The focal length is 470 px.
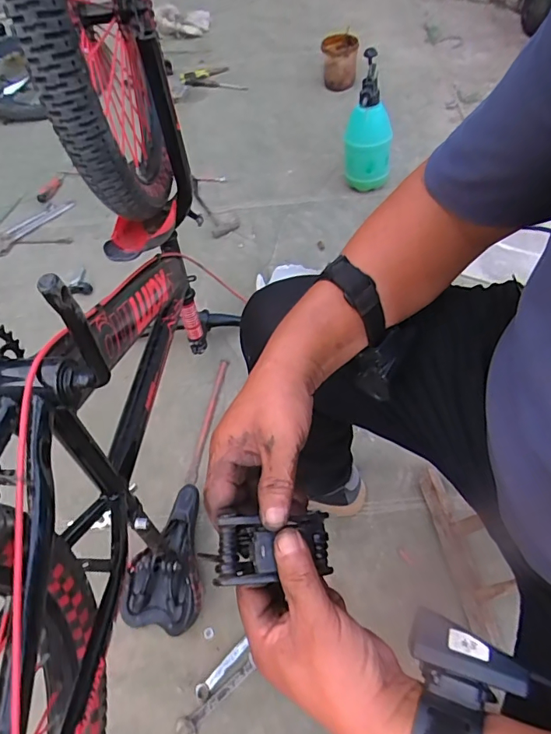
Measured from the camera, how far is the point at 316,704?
0.29 m

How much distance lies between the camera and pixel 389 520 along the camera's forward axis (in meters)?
0.82

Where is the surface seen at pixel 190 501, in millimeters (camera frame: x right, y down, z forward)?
(-147, 232, 812)

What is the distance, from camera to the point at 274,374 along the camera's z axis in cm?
34.8

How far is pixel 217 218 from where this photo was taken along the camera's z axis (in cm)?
127.7

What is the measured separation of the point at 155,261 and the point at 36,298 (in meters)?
0.62

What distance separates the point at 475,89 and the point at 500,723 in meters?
1.64

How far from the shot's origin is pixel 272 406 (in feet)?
1.09

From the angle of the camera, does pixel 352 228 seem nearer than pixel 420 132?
Yes

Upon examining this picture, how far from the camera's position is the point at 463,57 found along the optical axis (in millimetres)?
1499

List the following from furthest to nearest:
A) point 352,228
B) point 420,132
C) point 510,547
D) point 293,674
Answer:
point 420,132, point 352,228, point 510,547, point 293,674

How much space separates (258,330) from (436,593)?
0.53 meters

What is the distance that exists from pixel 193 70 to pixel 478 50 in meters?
0.96

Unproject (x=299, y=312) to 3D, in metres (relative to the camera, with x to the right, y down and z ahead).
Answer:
(0.019, -0.043, 0.372)

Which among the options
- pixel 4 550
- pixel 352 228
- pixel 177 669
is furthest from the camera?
pixel 352 228

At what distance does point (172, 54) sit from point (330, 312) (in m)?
1.78

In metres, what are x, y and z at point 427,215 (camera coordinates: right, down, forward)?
(0.120, -0.120, 0.372)

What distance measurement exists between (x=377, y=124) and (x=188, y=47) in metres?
1.04

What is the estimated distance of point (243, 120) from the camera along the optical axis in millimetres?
1570

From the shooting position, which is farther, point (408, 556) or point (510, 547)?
point (408, 556)

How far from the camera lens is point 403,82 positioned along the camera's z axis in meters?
1.44

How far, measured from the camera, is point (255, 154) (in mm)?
1438

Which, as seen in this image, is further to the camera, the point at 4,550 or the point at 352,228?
the point at 352,228
